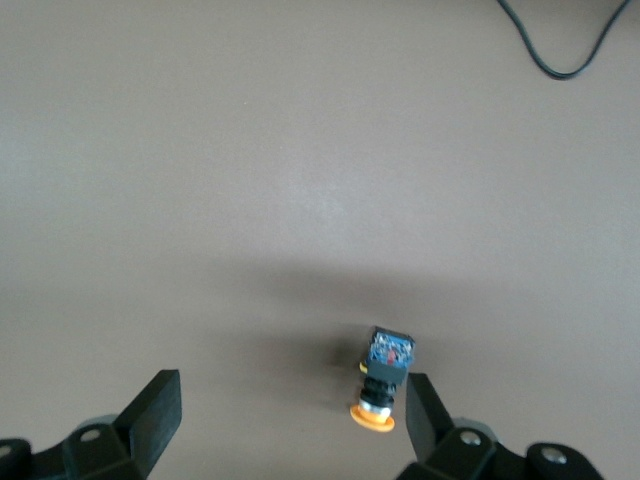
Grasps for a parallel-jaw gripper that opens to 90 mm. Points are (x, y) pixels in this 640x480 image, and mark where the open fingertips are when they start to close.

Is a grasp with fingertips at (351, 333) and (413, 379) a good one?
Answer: Yes

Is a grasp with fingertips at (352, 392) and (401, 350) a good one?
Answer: No

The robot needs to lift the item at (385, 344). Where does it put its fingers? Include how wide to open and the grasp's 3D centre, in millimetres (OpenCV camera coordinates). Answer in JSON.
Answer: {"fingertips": [[346, 362], [407, 380]], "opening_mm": 56, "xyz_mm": [48, 115, 343]}

